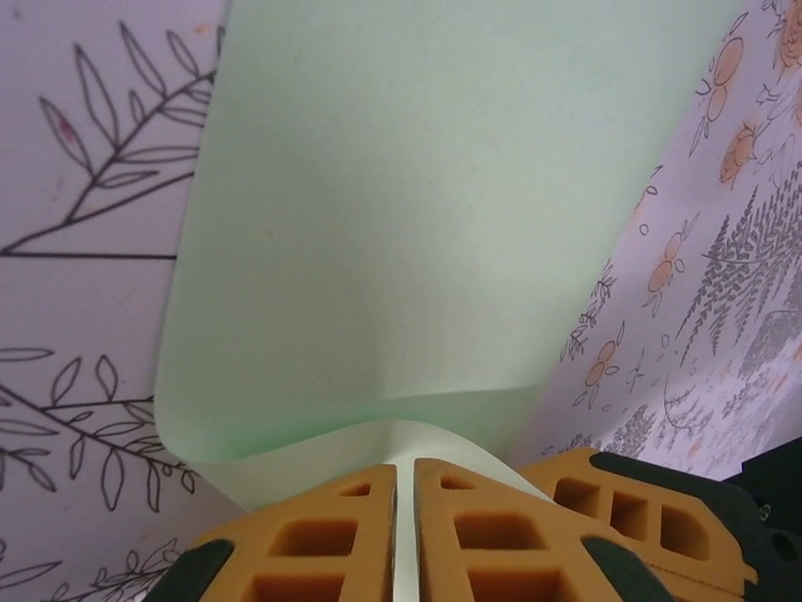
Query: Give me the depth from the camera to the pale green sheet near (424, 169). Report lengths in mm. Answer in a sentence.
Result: The depth of the pale green sheet near (424, 169) is 77mm.
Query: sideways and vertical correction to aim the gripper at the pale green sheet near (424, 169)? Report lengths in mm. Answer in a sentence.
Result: The in-plane displacement between the gripper axis and the pale green sheet near (424, 169) amounts to 2mm right and 57mm up.
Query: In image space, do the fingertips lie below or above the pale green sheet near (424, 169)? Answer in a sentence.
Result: The fingertips appear below the pale green sheet near (424, 169) in the frame.
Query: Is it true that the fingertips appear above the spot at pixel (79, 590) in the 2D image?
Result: Yes.
